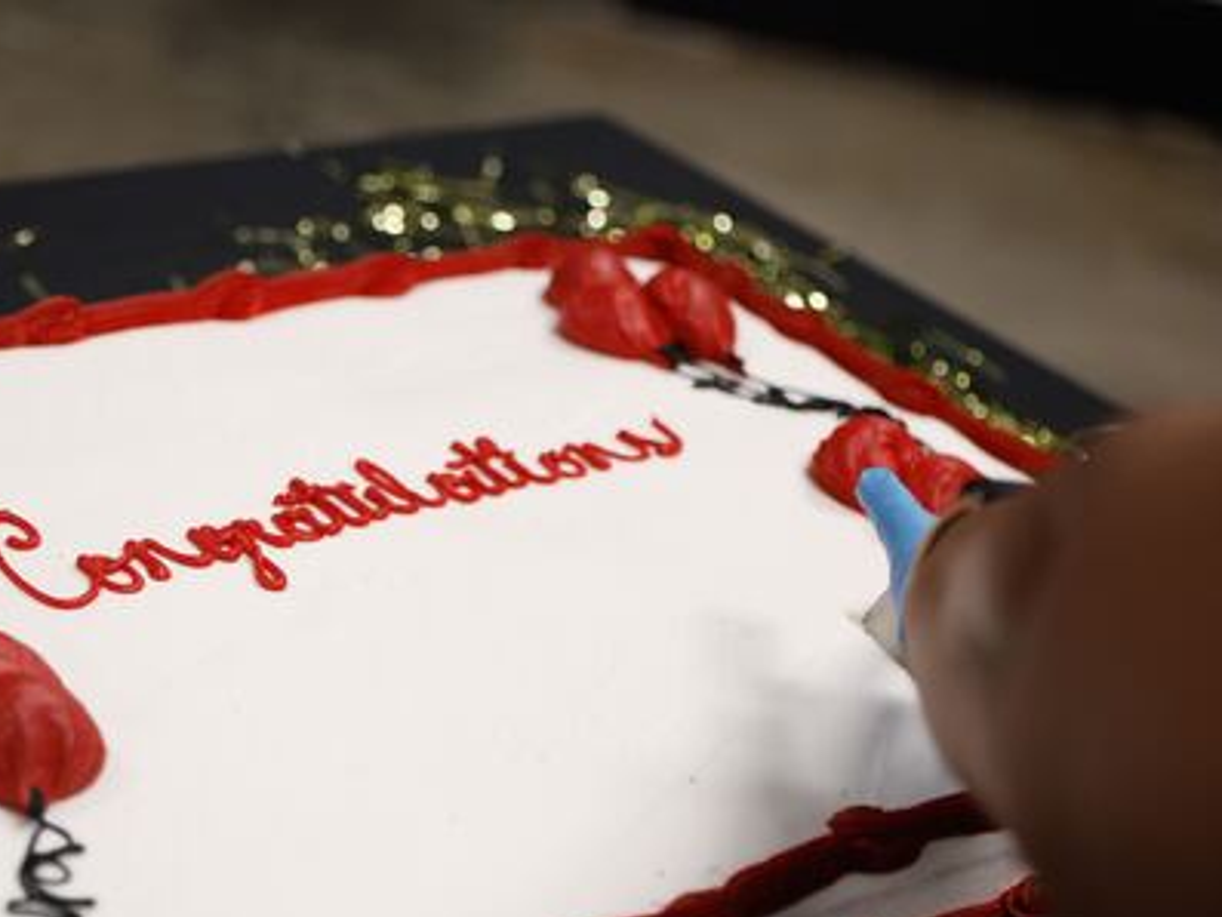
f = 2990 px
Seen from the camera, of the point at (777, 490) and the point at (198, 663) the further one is the point at (777, 490).
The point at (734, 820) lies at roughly 783 mm from the camera.
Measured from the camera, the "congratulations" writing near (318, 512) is 860 mm away.
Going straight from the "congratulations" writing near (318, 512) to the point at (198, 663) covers 87 mm.
